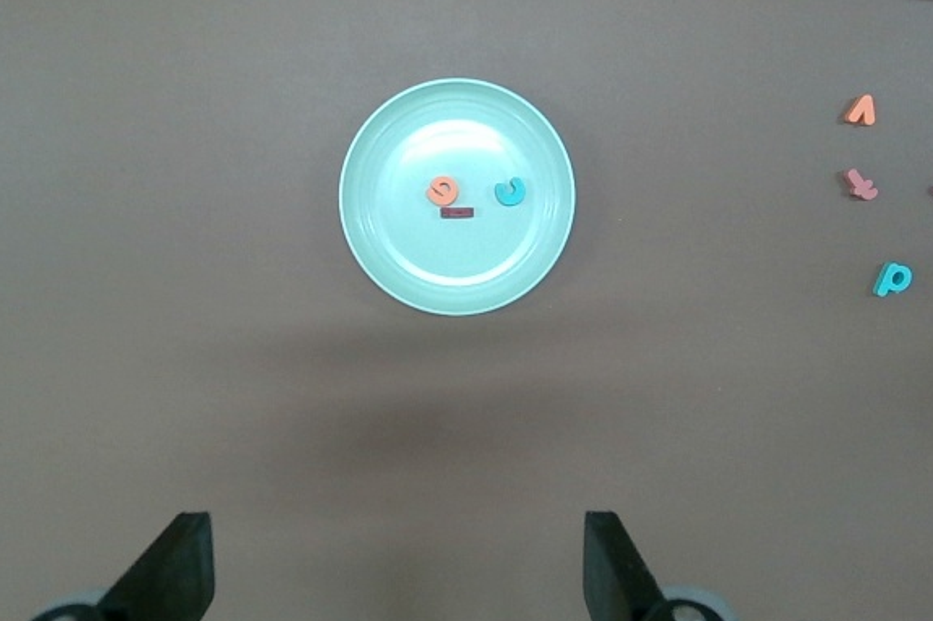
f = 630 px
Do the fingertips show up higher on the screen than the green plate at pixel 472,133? No.
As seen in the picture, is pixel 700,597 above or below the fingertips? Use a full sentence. Pixel 700,597 appears below the fingertips in the picture.
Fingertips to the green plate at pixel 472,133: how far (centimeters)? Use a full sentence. The gap between the jaw tips and the green plate at pixel 472,133 is about 41.9 centimeters.
